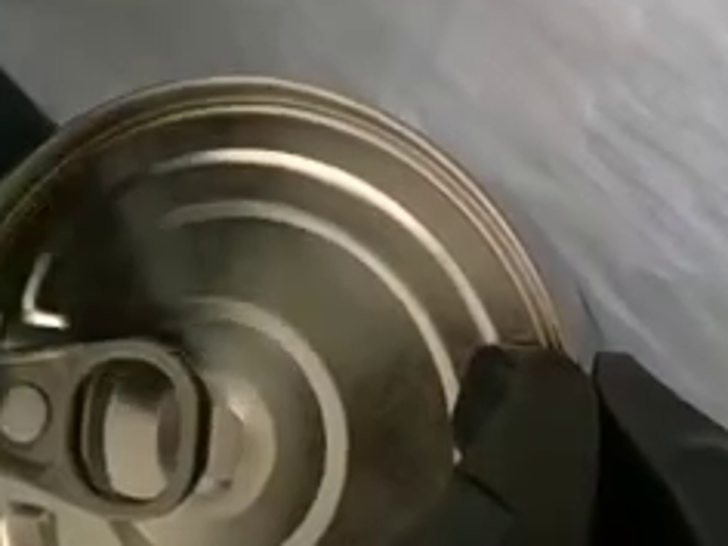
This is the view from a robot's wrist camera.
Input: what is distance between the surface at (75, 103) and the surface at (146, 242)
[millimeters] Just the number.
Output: 49
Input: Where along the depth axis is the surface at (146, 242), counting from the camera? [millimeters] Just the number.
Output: 131
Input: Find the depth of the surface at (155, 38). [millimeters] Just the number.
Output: 162
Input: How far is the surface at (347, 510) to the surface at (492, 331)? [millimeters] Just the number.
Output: 29
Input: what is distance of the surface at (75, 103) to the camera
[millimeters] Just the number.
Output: 169
